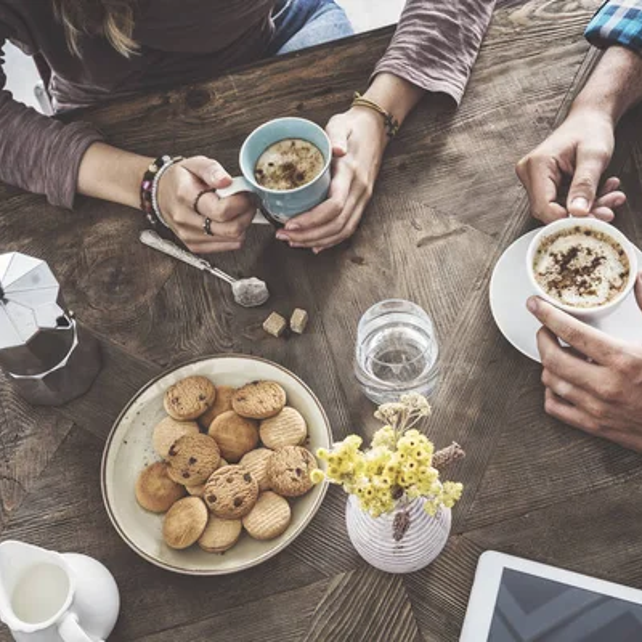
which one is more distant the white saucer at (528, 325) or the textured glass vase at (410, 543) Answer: The white saucer.
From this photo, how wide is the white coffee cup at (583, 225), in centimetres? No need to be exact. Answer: Approximately 9 cm.
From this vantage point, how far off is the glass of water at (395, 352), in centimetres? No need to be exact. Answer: Approximately 92 cm.
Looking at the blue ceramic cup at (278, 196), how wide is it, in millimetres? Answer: Approximately 85 mm.
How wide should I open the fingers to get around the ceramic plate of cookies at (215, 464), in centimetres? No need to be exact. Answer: Approximately 20 cm.
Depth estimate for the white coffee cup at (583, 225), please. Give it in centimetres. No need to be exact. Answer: Approximately 89 cm.
